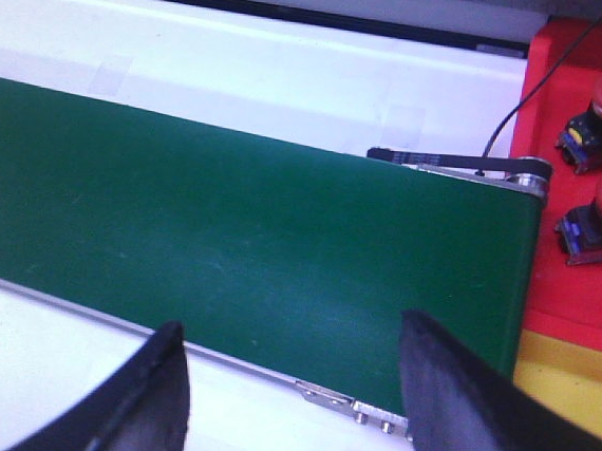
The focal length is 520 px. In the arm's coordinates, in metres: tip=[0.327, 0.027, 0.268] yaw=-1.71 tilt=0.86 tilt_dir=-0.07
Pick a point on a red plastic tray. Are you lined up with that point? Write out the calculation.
Red plastic tray: pixel (578, 303)
Spot straight below the gripper: (336, 449)
Offset right in the picture ≈ 0.169 m
Offset up in the picture ≈ 0.086 m
Picture right, in the arm's axes = (cos(yaw), sin(yaw)) = (cos(-1.71), sin(-1.71)) = (-0.139, -0.990)
Picture up, in the arm's axes = (-sin(yaw), cos(yaw)) = (0.990, -0.139)
Move = offset right · picture right + offset up · picture up = 0.169 · (-0.139, -0.990) + 0.086 · (0.990, -0.139) = (0.062, -0.179) m
Target = tip + move = (0.327, 0.027) + (0.062, -0.179) = (0.389, -0.152) m
Distance to move = √(0.062² + (-0.179)²) = 0.189 m
Lined up (within 0.02 m)? 0.189 ≥ 0.02, so no
